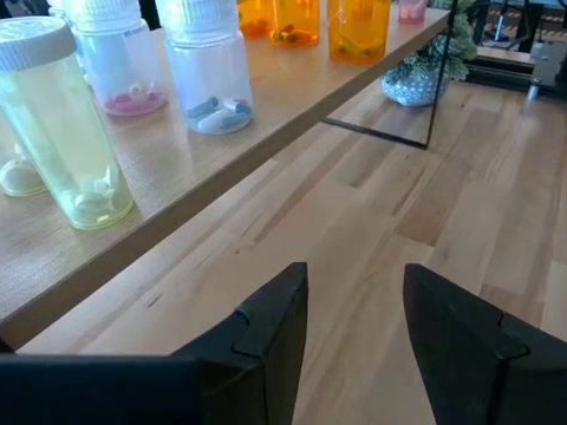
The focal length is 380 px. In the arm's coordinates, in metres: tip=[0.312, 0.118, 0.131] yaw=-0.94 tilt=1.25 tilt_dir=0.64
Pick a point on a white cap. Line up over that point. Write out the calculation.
White cap: pixel (21, 43)
Where the gripper would land: below the picture
Offset right in the picture ≈ -0.085 m
Offset up in the picture ≈ 0.025 m
Picture right, in the arm's axes = (cos(yaw), sin(yaw)) = (cos(-0.94), sin(-0.94)) = (0.590, -0.808)
Picture up, in the arm's axes = (-sin(yaw), cos(yaw)) = (0.808, 0.590)
Move = offset right × picture right + offset up × picture up = -0.085 × (0.590, -0.808) + 0.025 × (0.808, 0.590) = (-0.030, 0.083) m
Goal = tip + move = (0.312, 0.118) + (-0.030, 0.083) = (0.282, 0.201) m
Distance to move = √((-0.030)² + 0.083²) = 0.088 m
Lined up before the move (within 0.02 m)? 0.088 ≥ 0.02, so no
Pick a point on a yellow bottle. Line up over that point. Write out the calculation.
Yellow bottle: pixel (354, 18)
Where the gripper would land: below the picture
Offset right in the picture ≈ 0.007 m
Offset up in the picture ≈ 0.201 m
Picture right, in the arm's axes = (cos(yaw), sin(yaw)) = (cos(-0.94), sin(-0.94)) = (0.590, -0.808)
Picture up, in the arm's axes = (-sin(yaw), cos(yaw)) = (0.808, 0.590)
Move = offset right × picture right + offset up × picture up = 0.007 × (0.590, -0.808) + 0.201 × (0.808, 0.590) = (0.167, 0.113) m
Goal = tip + move = (0.312, 0.118) + (0.167, 0.113) = (0.479, 0.231) m
Distance to move = √(0.167² + 0.113²) = 0.202 m
Lined up before the move (within 0.02 m)? 0.202 ≥ 0.02, so no
